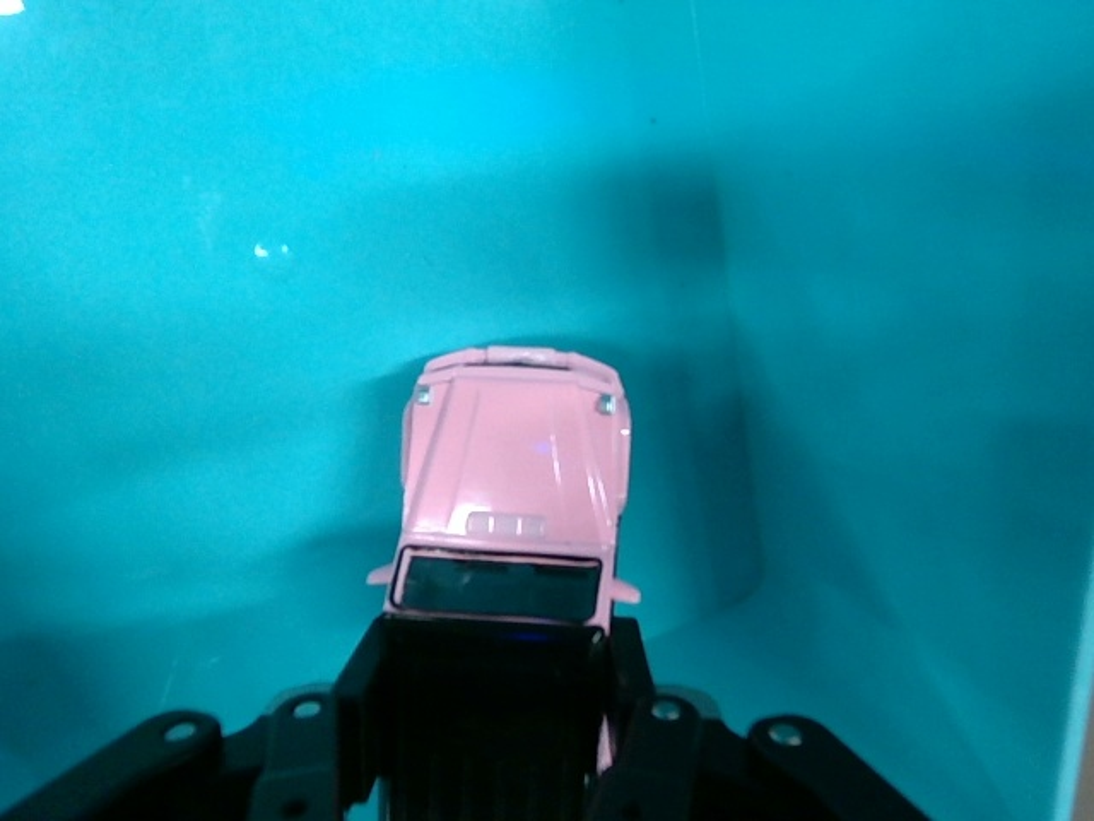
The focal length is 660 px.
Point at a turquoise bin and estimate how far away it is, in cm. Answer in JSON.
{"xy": [811, 214], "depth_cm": 15.0}
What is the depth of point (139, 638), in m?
0.167
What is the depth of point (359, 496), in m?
0.170
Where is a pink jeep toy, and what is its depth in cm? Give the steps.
Position in the image: (515, 431)
Opposite edges: (501, 620), (522, 347)
Apparent size = sqrt((522 - 501)**2 + (620 - 347)**2) = 274 px
Real size ~ 5.9 cm
Distance = focal length * real size / apparent size = 660 * 5.9 / 274 = 14.2 cm
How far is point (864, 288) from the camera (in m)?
0.144
